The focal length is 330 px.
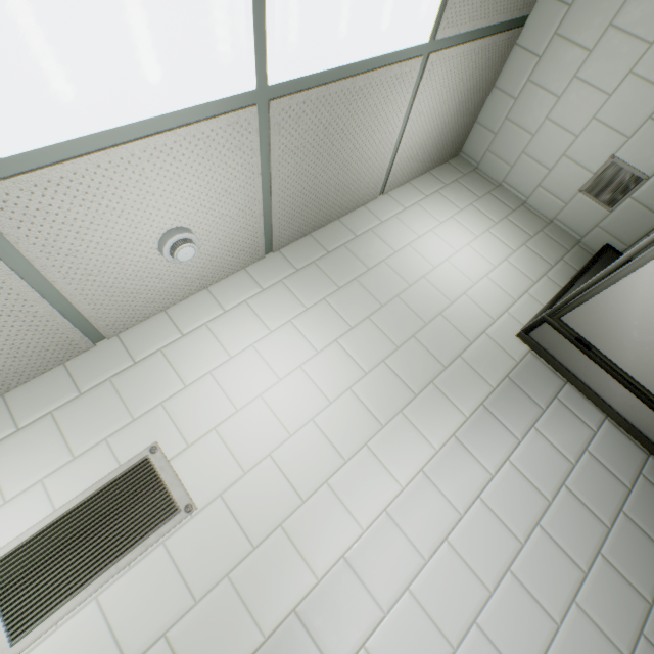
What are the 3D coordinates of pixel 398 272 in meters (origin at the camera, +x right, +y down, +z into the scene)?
(0.45, -0.35, 2.09)

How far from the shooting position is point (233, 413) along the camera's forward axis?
1.54 m

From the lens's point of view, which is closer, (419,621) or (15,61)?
(15,61)

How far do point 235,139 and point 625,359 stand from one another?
1.96 metres

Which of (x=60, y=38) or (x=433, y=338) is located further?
(x=433, y=338)

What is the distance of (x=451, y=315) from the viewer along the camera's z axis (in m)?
1.98

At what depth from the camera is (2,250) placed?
1.05 m

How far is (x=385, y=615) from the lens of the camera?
1.25 meters

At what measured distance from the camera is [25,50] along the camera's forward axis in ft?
2.52

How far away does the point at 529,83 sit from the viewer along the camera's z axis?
2209mm

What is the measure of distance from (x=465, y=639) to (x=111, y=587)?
1.33 m

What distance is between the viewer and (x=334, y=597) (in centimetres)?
125

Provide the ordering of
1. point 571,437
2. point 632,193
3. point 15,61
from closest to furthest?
point 15,61
point 571,437
point 632,193

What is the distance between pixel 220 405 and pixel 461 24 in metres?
2.26

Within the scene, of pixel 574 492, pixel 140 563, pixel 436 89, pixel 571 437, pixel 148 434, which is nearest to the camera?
pixel 140 563

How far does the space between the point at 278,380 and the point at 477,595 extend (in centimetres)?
122

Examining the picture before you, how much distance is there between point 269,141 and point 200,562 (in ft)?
5.68

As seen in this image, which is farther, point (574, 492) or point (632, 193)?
point (632, 193)

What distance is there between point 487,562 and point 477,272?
1610 millimetres

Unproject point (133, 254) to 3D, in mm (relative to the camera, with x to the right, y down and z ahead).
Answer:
(-810, -301, 1367)

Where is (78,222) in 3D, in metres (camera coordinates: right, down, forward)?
(-0.86, -0.36, 1.12)

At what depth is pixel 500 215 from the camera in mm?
2502

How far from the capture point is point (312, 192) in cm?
185
